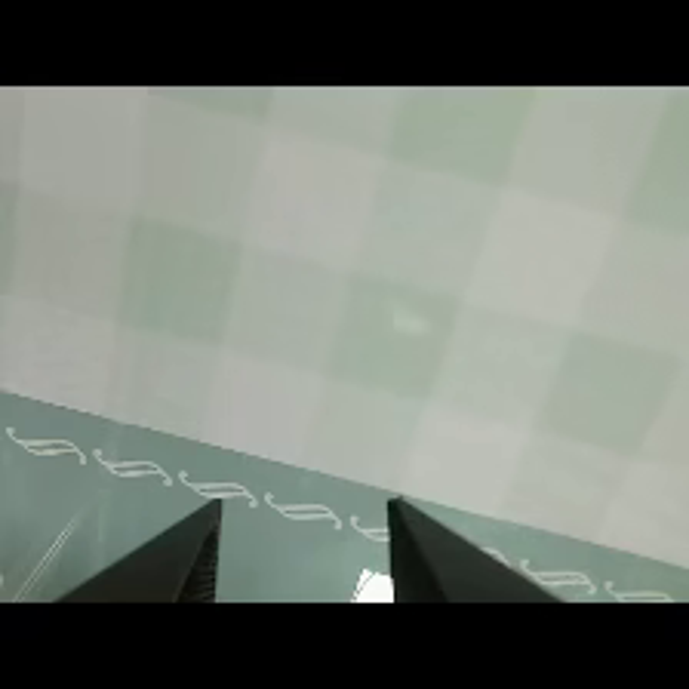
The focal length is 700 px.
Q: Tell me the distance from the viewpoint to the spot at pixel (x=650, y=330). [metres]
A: Somewhere near 0.246 metres.
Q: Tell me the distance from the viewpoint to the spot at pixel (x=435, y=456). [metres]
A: Somewhere near 0.271 metres.
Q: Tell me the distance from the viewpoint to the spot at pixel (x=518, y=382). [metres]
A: Somewhere near 0.257 metres.
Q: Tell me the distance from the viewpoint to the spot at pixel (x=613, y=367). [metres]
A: Somewhere near 0.252 metres.
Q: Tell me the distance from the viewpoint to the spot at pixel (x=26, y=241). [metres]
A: Somewhere near 0.260 metres.
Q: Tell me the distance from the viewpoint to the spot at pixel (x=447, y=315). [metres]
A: Somewhere near 0.253 metres.
